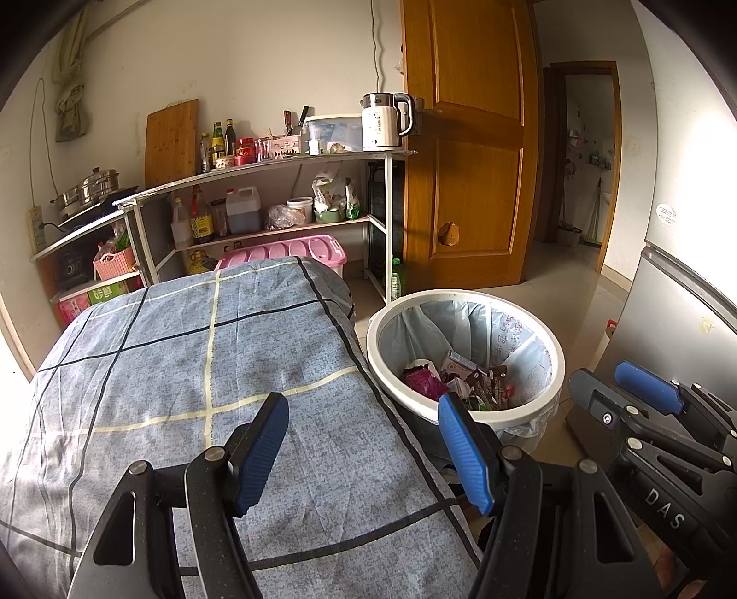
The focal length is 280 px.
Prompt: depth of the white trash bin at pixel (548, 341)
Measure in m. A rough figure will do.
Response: 0.31 m

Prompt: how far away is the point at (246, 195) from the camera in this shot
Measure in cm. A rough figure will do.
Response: 112 cm

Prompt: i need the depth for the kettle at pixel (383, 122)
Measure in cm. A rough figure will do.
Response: 82 cm

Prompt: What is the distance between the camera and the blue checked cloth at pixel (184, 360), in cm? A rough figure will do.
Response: 29 cm

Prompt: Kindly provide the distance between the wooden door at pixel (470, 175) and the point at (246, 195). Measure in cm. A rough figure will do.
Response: 105 cm

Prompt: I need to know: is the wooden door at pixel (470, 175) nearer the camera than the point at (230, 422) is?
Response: no

